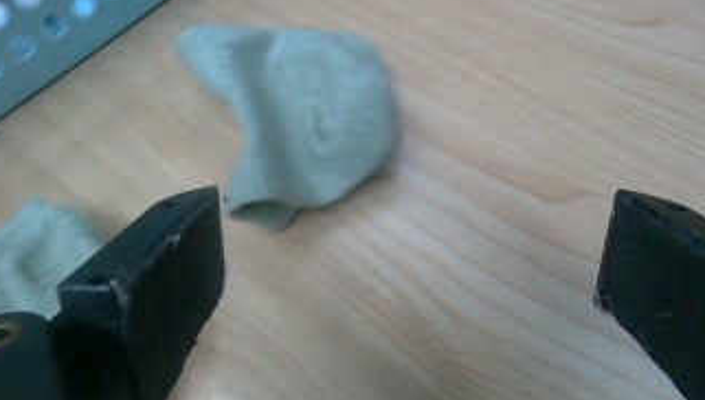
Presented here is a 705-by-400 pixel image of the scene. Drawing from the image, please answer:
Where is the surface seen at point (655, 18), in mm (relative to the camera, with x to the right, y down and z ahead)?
(134, -80, 205)

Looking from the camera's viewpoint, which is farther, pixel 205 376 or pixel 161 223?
pixel 205 376

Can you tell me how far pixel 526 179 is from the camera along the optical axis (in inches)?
6.73

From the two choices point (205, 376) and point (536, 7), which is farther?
point (536, 7)

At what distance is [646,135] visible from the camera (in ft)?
0.578

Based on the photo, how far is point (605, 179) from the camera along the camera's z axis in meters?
0.169

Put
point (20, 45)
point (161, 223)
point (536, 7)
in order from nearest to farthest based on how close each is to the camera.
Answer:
point (161, 223) → point (20, 45) → point (536, 7)

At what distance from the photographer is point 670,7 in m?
0.208

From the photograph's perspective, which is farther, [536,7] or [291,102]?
[536,7]

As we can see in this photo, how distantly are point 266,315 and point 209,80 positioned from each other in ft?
0.275

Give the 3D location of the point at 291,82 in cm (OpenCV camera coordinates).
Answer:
(-2.3, -4.4, 17.9)

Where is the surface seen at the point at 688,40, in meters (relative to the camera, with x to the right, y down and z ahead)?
(0.143, -0.068, 0.197)

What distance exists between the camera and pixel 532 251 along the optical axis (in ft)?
0.516

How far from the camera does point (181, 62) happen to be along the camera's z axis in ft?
0.700

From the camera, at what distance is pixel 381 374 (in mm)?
142

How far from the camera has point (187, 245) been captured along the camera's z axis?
8.2 centimetres

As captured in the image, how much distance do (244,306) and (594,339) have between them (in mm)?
109

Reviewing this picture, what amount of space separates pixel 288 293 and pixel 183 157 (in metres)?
0.072

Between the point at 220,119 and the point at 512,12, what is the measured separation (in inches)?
5.44

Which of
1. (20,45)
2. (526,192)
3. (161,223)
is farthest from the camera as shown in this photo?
(20,45)

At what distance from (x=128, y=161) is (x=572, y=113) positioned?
174 millimetres

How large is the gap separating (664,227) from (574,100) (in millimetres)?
124

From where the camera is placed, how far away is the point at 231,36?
174 mm
